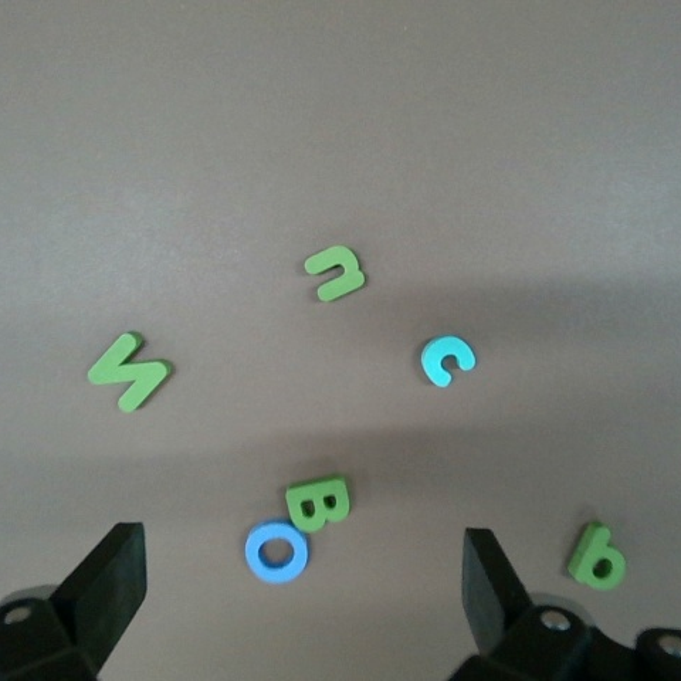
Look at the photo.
Prompt: Across and up/down, how far is the green zigzag letter seen at (112, 369) from where the TCP is pointing? (Unit: meters) Just the number. Count right and up as positive.
Response: [-0.102, 0.041]

Prompt: Along the approach axis only, how far from the fingertips to the green zigzag letter seen at (112, 369)? (Unit: meters) Just the number.
Response: 0.111

